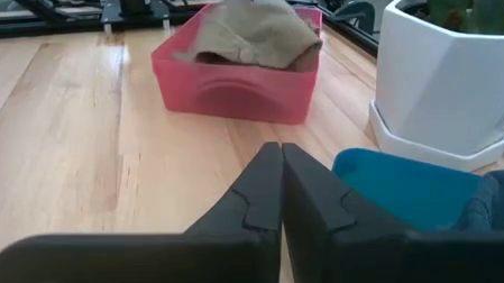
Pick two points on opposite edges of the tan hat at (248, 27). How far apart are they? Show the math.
Actual size ≈ 13.3 cm
Opposite edges: (203, 23), (316, 33)
Size in pixels = √((316 − 203)² + (33 − 23)²) = 113 px
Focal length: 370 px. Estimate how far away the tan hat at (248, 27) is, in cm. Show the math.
Distance from the camera = focal length × actual size / size in pixels = 370 × 13.3 / 113 = 43.5 cm
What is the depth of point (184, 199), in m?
0.305
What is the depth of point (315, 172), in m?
0.084
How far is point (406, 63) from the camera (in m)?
0.316
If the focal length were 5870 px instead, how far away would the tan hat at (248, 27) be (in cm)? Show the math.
Distance from the camera = focal length × actual size / size in pixels = 5870 × 13.3 / 113 = 690.9 cm
